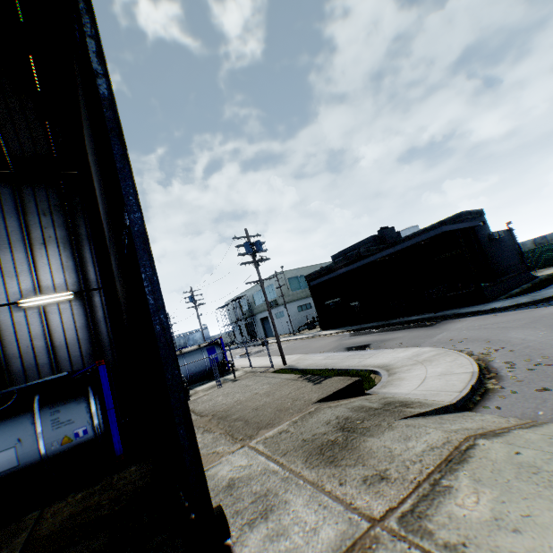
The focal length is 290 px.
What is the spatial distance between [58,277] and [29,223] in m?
2.33

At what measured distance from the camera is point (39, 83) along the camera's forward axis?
9.50 metres

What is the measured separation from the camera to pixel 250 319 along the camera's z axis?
5753 centimetres

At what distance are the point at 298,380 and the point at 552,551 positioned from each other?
9511mm

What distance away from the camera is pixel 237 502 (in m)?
4.79

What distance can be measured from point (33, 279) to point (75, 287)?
139 cm

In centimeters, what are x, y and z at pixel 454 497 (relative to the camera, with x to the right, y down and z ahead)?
(219, 273, 355)

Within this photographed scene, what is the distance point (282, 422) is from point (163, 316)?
523 centimetres

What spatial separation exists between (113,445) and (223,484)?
5.27 metres

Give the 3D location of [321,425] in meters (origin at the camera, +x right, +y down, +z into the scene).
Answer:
(1.07, 3.54, 6.81)

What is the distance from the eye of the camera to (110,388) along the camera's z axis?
32.3 ft

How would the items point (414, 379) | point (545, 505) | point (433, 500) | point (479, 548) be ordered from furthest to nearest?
point (414, 379) → point (433, 500) → point (545, 505) → point (479, 548)

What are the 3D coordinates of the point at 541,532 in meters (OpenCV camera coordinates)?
(2.59, 2.51, 2.82)

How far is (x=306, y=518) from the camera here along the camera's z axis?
13.0ft

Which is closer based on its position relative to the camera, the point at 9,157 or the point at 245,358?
the point at 9,157

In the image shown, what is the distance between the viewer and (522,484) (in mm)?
3451

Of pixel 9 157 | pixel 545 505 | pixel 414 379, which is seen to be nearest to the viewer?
pixel 545 505

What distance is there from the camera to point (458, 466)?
13.4ft

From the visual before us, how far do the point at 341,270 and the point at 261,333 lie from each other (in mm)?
29755

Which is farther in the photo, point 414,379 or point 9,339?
point 9,339

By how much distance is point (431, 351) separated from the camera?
12124 millimetres

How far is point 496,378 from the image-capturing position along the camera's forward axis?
8199mm

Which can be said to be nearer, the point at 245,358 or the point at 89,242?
the point at 89,242
